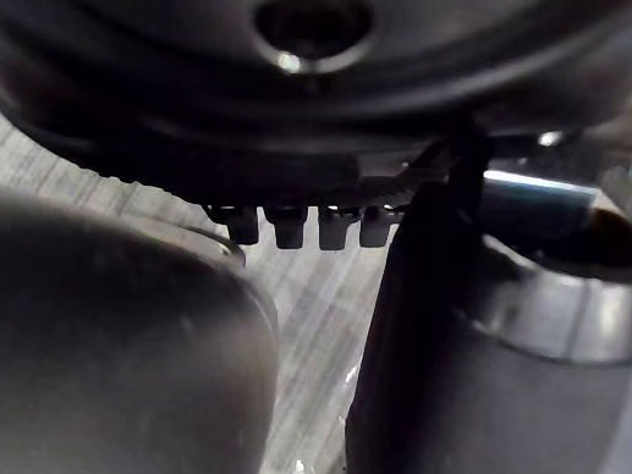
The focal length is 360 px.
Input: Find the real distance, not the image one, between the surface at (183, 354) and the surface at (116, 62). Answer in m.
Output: 0.060m.
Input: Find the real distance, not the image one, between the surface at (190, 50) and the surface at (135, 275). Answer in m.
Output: 0.052m.
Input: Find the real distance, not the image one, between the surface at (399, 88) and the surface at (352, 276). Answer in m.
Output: 0.635m.
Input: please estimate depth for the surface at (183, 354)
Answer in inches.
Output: 3.2in.
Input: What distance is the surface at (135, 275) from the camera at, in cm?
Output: 7.9cm.
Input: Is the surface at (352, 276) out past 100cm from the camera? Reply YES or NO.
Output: NO.
